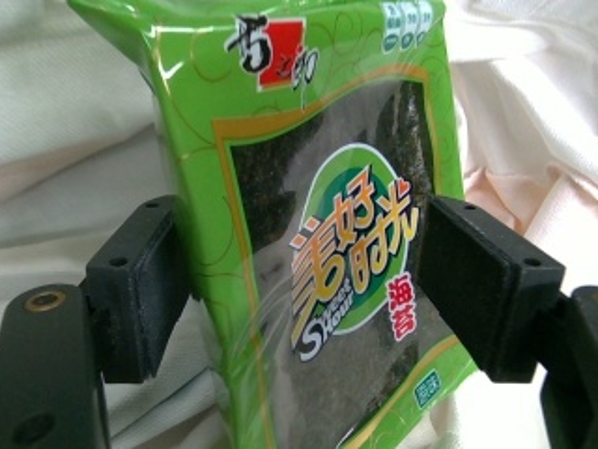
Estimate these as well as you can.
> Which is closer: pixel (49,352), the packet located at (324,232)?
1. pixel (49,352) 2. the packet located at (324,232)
1
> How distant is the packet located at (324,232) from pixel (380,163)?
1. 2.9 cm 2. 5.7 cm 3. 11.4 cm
1
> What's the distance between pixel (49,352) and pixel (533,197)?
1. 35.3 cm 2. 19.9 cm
2
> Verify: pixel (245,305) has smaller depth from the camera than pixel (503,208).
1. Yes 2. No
1
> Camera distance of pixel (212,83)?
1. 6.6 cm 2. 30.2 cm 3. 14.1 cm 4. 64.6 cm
1
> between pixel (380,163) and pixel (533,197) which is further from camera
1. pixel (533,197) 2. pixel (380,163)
1
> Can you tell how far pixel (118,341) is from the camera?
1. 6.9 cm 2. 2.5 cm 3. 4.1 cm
1
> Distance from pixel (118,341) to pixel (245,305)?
2.4 cm.
